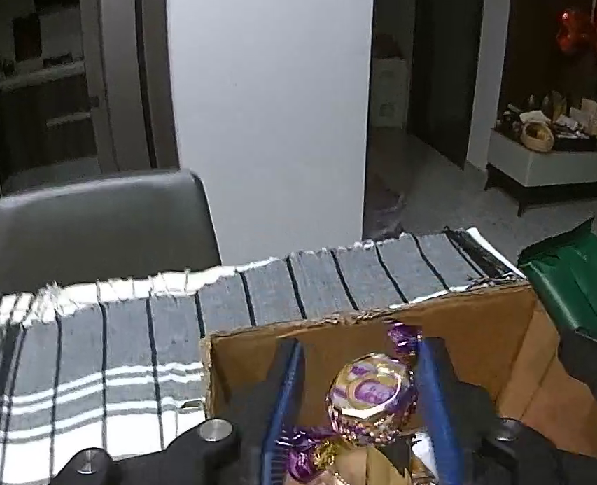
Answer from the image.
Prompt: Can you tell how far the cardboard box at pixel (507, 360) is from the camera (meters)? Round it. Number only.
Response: 0.3

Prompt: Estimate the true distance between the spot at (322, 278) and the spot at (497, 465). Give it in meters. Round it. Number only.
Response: 0.5

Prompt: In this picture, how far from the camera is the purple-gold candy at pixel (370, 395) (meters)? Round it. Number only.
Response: 0.1

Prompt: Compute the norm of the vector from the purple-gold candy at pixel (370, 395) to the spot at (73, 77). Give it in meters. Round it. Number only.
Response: 3.3

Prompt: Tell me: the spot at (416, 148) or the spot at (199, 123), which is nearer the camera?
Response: spot at (199, 123)

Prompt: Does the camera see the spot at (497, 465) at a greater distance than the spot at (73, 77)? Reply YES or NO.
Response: NO

